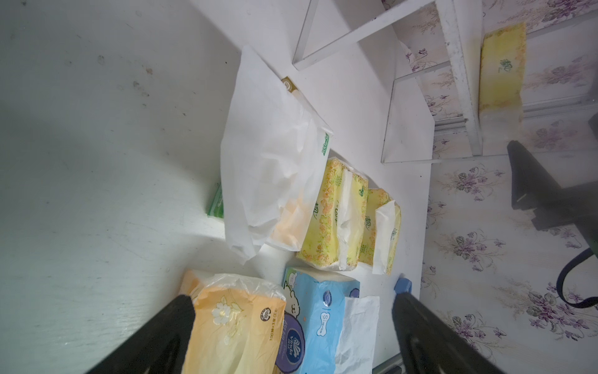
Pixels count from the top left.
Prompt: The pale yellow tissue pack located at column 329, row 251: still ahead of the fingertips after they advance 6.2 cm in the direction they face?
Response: yes

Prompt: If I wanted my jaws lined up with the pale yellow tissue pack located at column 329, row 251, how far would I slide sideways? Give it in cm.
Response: right by 3.9 cm

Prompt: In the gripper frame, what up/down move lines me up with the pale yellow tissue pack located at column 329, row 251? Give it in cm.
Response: down by 8.6 cm

